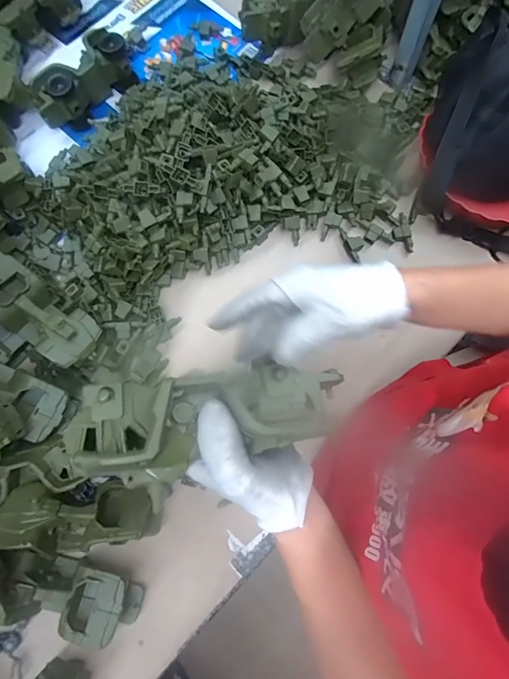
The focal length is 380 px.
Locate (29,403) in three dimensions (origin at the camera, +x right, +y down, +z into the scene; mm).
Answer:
(-309, 89, 517)

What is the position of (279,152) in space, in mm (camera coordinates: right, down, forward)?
(37, -282, 565)

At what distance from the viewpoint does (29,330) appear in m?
0.528

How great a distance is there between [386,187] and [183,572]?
69.4 centimetres

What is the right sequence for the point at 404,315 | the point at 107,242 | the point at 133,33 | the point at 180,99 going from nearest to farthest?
the point at 404,315 → the point at 107,242 → the point at 180,99 → the point at 133,33

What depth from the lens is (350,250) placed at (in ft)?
1.925

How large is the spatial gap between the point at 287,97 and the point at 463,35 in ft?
0.963

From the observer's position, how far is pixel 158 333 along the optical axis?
56.6 centimetres

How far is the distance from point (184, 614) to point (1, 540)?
0.944 ft

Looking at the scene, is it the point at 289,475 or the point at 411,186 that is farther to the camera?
the point at 411,186

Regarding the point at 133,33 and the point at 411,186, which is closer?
the point at 411,186

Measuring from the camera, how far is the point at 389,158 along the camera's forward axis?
61.3cm

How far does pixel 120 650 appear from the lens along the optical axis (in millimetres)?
468

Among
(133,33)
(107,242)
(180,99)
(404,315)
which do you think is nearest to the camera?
(404,315)

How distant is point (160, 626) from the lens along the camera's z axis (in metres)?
0.514

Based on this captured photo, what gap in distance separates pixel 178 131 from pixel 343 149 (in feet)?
0.861

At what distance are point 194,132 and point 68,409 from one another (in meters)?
0.448

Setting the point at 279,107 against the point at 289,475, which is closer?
the point at 289,475

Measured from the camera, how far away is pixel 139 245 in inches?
21.35

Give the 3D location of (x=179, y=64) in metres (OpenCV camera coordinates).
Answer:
(-0.135, -0.496, 0.677)

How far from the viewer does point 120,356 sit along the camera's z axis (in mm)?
533

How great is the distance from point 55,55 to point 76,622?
3.104 ft

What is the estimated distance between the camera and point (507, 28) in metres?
0.574
